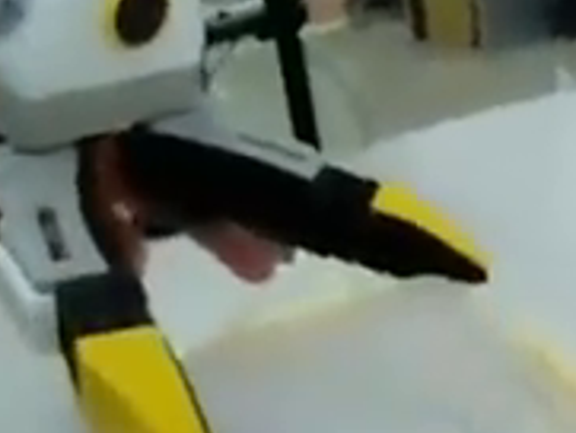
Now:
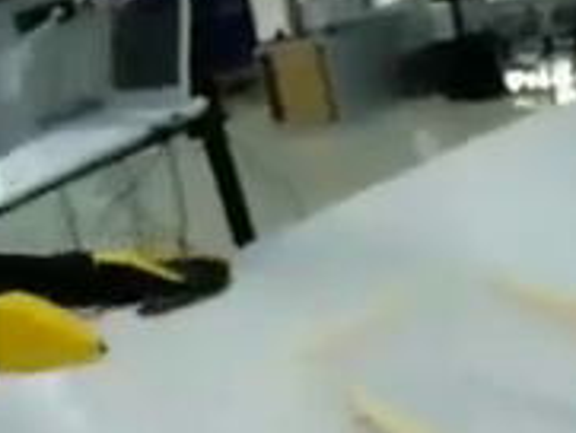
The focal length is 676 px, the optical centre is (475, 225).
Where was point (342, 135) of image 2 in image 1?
[478, 62]
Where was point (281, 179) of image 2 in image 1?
[410, 101]
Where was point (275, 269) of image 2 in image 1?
hidden
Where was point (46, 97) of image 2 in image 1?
out of view
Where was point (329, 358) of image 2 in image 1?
[292, 339]
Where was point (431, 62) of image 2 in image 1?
out of view
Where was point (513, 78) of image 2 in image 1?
out of view
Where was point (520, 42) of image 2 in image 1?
out of view
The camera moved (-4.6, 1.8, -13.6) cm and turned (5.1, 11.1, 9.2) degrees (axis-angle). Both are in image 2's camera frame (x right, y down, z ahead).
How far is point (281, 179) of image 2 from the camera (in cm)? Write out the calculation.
Match in image 1: (410, 101)
Lens distortion: too large to triangulate
Depth ≈ 379.9 cm
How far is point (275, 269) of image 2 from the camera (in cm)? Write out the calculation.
Match in image 1: hidden, so can't triangulate
Depth ≈ 62.2 cm
